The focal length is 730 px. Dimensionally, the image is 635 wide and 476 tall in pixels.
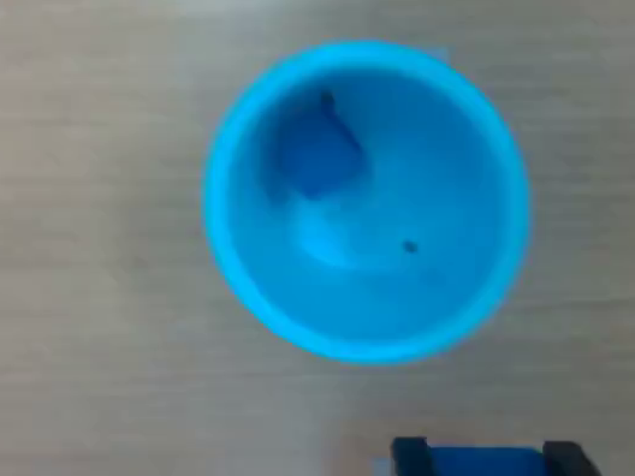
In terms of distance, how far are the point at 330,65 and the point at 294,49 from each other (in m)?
0.079

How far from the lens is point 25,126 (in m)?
0.305

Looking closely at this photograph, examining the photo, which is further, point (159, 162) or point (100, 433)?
point (100, 433)

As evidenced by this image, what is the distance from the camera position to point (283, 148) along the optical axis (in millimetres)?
269

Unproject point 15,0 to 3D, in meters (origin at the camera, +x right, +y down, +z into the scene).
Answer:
(-0.118, -0.093, 0.292)

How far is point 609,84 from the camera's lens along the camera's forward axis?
27.8 cm

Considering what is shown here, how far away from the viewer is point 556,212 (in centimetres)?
29.3

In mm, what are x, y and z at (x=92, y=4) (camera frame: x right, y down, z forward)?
(-87, -91, 289)

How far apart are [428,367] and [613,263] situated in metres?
0.087

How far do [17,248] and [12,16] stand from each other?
0.095 meters

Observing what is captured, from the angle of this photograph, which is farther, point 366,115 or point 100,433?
point 100,433

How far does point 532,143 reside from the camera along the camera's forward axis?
0.940ft

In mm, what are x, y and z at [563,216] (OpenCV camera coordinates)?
(99, -8, 293)

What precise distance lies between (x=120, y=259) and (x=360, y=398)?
12.0 cm

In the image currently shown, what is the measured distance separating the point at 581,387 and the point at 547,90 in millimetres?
126

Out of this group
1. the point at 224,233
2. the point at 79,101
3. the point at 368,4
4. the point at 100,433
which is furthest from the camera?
the point at 100,433

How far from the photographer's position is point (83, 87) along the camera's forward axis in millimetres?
298

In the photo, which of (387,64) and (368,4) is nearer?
(387,64)

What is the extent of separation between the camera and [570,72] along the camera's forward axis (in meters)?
0.278

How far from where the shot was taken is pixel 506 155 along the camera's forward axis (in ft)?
0.713

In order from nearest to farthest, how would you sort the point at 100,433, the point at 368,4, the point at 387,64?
1. the point at 387,64
2. the point at 368,4
3. the point at 100,433

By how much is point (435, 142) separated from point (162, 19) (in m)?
0.116

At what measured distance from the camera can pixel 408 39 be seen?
0.281 meters
